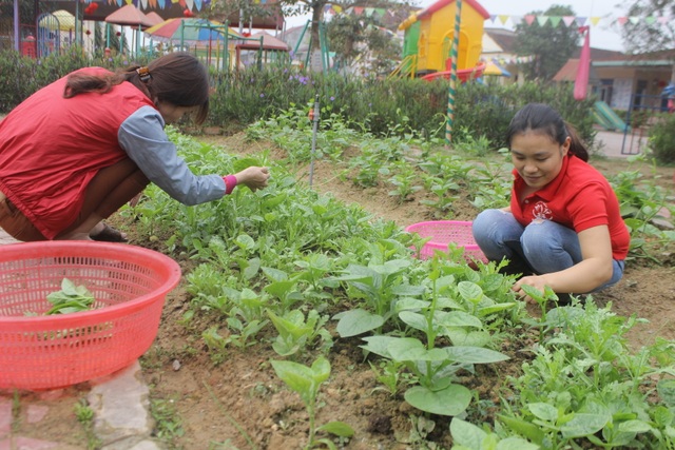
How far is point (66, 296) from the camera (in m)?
1.883
